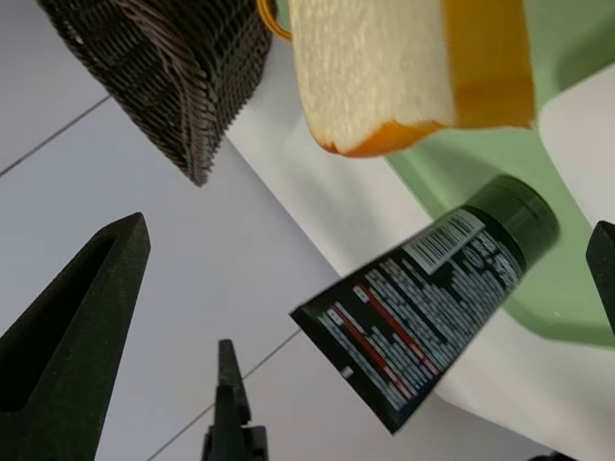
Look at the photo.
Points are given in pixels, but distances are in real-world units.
**Question:** What distance is there between the spot at pixel [495, 295] and the spot at pixel [58, 171]?
**Answer:** Around 62.6 cm

**Question:** depth of the spot at pixel [151, 275]
**Answer:** Around 75.7 cm

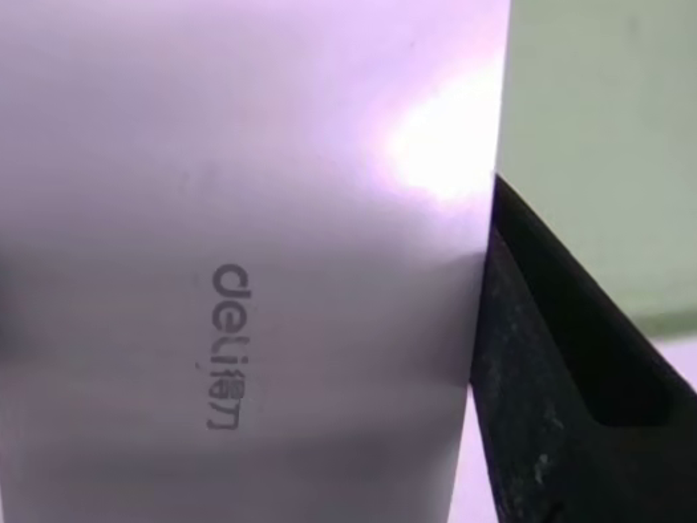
**Question:** What distance is there between the spot at pixel [108, 481] and the spot at pixel [51, 288]?
**Answer:** Around 3.1 cm

**Question:** depth of the spot at pixel [1, 118]
**Answer:** Around 10.0 cm

